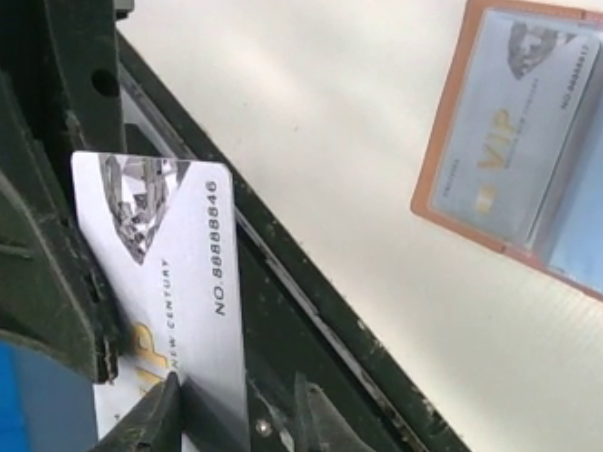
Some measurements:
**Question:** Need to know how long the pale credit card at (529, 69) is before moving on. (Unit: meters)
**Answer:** ~0.091m

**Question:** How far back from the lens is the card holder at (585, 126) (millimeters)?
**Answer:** ~278mm

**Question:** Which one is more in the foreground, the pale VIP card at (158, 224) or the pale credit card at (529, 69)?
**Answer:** the pale VIP card

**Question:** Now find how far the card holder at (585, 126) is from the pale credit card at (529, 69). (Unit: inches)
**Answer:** ~1.5in

